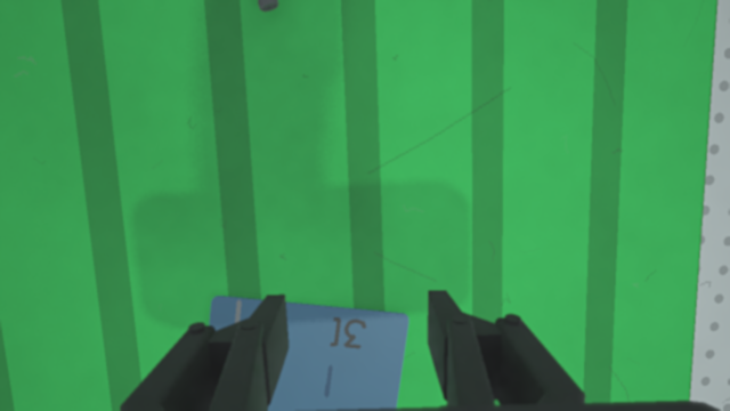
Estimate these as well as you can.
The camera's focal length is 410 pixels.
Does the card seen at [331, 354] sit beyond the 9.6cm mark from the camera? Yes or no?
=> yes
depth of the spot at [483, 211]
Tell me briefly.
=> 17.9cm, roughly.
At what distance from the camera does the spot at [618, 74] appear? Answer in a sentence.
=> The spot at [618, 74] sits about 17.6cm away.
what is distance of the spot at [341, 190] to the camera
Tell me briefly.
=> Roughly 17.3cm.
